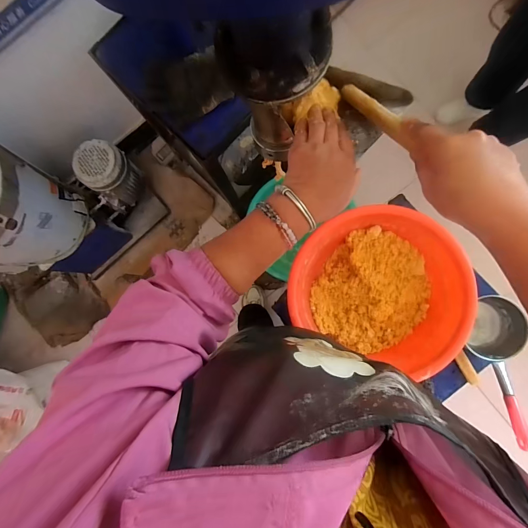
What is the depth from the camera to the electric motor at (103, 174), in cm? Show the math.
Edges: (76, 148), (139, 198)
Physical size across the view ~ 30.0 cm
Size in the image = sqrt((139 - 76)**2 + (198 - 148)**2) = 80 px
Focal length ~ 320 px
Depth = focal length * physical size / size in the image = 320 * 30.0 / 80 = 120.0 cm
